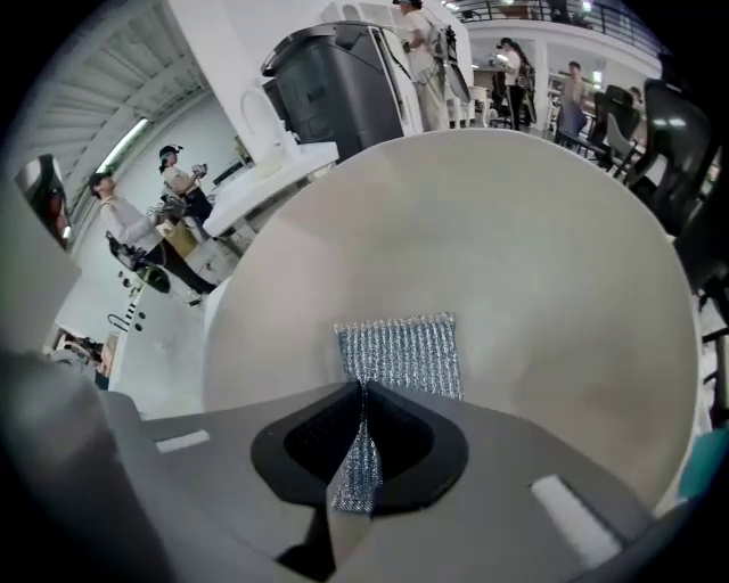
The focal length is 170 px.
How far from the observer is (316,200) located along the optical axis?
5.82 inches

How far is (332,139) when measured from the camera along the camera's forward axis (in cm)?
71.5

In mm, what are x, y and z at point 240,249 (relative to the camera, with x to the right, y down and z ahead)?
(-426, -159, 508)

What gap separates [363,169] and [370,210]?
0.133ft

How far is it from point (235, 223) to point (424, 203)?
57.0cm

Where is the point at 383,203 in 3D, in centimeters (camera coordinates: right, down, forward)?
(1.7, -8.7, 14.8)

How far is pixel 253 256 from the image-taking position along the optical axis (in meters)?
0.135

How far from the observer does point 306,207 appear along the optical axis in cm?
14.8

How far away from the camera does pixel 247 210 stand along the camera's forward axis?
43.9 cm

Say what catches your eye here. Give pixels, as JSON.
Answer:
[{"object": "silver mesh scrubber", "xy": [399, 350]}, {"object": "round beige pan", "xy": [513, 238]}]

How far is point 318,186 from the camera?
0.144 metres

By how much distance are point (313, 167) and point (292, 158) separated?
250mm

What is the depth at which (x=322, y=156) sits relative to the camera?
1.505 feet

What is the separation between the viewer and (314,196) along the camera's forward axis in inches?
5.77
